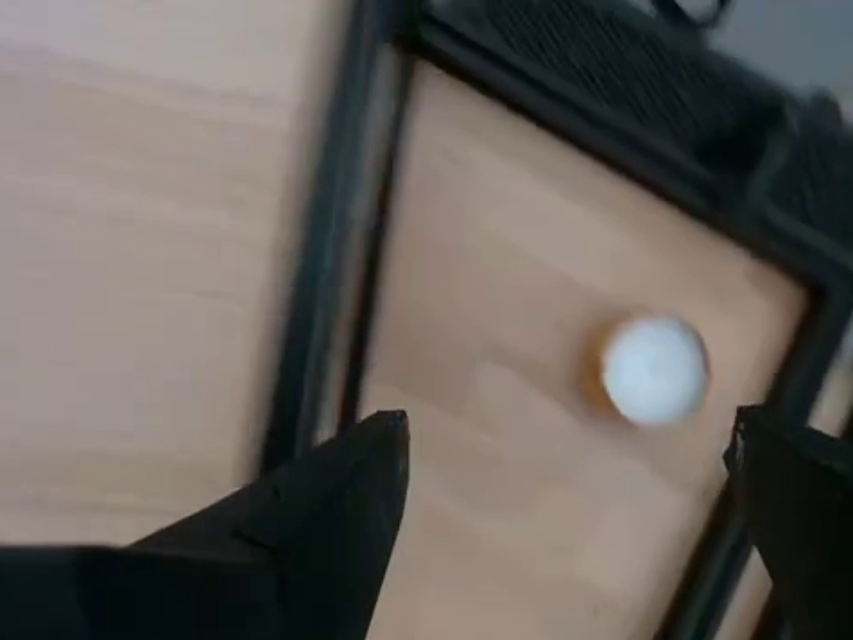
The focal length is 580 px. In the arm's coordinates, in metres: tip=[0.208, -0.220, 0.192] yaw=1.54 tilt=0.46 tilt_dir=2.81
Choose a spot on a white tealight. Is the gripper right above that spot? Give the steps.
White tealight: at (654, 366)
Going straight down, the gripper lands at: (476, 392)
Error right in the image ~ 0.087 m
Error up in the image ~ 0.014 m
Image right, in the arm's axes = (cos(yaw), sin(yaw)) = (cos(1.54), sin(1.54)) = (0.031, 1.000)
Image up, in the arm's axes = (-sin(yaw), cos(yaw)) = (-1.000, 0.031)
Move = error right * image right + error up * image up = 0.087 * (0.031, 1.000) + 0.014 * (-1.000, 0.031) = (-0.011, 0.087) m
Goal = tip + move = (0.208, -0.220) + (-0.011, 0.087) = (0.197, -0.133) m
Distance to move = sqrt((-0.011)**2 + 0.087**2) = 0.088 m
Lined up (within 0.02 m)? 0.088 >= 0.02, so no
